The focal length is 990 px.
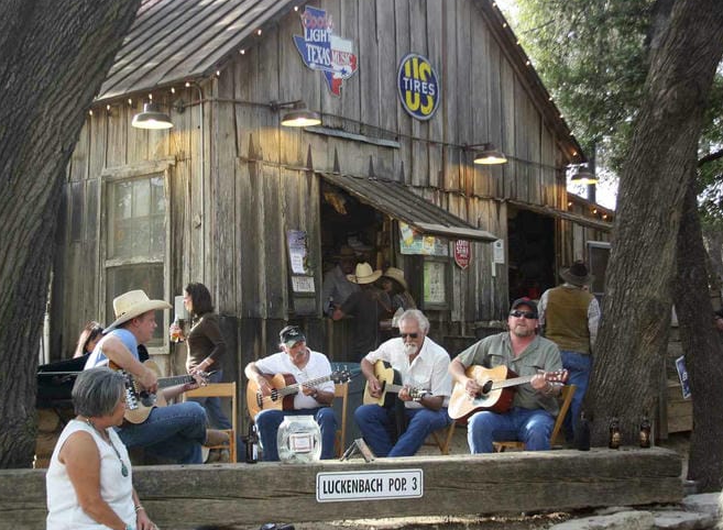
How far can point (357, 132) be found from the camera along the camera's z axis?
12.0m

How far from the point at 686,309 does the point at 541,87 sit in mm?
7330

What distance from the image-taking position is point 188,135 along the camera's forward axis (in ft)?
34.1

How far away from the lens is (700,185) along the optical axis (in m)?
16.5

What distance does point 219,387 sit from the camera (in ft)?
27.1

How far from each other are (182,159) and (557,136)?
7119 millimetres

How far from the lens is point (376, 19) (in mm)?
12539

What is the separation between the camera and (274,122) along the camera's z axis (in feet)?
35.6

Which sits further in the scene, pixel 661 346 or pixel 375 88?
pixel 375 88

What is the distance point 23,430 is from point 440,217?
21.9 ft

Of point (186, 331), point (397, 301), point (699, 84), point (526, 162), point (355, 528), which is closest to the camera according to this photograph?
point (355, 528)

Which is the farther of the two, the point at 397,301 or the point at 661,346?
the point at 397,301

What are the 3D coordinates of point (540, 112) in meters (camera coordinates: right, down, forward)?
(2.74, -2.33, 15.17)

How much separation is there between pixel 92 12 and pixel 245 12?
5.59 m

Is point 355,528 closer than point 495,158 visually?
Yes

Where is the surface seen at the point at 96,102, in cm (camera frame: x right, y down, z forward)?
(-294, -180, 1099)

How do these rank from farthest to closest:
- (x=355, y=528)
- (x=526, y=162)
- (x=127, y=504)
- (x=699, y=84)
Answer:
(x=526, y=162), (x=699, y=84), (x=355, y=528), (x=127, y=504)

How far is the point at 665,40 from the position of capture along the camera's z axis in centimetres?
769

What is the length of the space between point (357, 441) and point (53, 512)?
2.17 metres

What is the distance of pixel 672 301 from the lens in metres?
8.02

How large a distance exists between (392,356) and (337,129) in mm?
4365

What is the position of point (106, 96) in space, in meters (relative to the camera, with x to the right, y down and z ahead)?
(-2.74, -1.82, 10.66)

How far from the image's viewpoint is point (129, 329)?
6.60 metres
